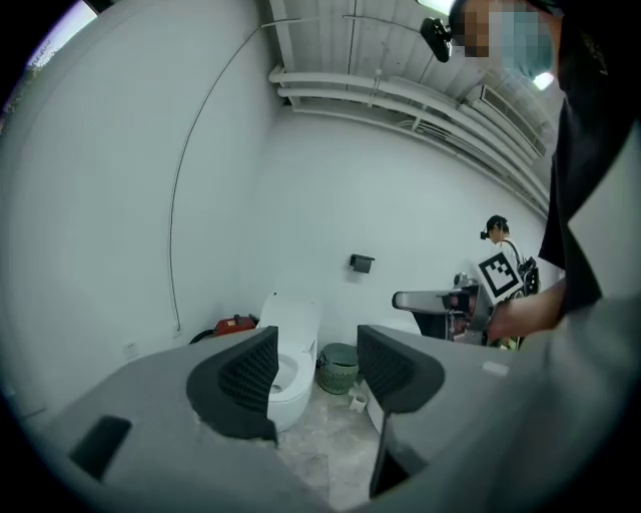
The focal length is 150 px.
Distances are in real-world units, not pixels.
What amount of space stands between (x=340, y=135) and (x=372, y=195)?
2.474ft

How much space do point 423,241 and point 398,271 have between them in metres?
0.387

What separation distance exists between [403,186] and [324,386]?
1.897 meters

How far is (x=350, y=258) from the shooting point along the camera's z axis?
1282 millimetres

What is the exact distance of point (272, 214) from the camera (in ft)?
4.299

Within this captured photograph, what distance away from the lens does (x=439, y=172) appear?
1.320m

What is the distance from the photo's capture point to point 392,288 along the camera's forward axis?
4.145 ft

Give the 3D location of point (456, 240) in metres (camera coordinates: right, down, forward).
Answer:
(1.424, -0.128, 1.278)

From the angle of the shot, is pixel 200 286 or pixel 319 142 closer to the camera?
pixel 200 286

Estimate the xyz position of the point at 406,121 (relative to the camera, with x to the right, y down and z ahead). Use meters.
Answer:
(0.893, -1.380, 1.160)

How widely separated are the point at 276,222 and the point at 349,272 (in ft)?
2.518

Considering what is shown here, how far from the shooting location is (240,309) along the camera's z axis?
126.9cm

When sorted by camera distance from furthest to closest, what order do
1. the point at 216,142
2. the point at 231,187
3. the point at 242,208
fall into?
the point at 242,208
the point at 231,187
the point at 216,142

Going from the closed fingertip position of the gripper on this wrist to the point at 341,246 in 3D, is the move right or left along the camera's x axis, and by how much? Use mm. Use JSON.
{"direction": "right", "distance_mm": 165}

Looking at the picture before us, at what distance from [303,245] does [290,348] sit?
0.796m

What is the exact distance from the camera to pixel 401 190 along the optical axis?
51.52 inches

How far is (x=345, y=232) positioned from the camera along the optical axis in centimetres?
129.3

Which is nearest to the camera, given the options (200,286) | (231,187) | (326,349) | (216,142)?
(216,142)

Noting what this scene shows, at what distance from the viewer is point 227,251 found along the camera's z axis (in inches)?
46.47

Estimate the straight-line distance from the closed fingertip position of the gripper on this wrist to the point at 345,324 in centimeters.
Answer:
129.4

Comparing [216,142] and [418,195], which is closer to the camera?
[216,142]

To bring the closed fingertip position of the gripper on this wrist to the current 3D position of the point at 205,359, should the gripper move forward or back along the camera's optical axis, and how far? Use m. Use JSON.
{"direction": "back", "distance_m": 0.064}

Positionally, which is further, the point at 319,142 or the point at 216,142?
the point at 319,142

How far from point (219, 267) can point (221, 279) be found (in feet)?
0.405

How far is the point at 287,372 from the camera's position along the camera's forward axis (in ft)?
2.519

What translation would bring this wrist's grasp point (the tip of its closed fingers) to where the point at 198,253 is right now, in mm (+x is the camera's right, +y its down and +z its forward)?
(-812, -48, 730)

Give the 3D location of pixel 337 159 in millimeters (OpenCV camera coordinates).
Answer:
(157, -908, 1329)
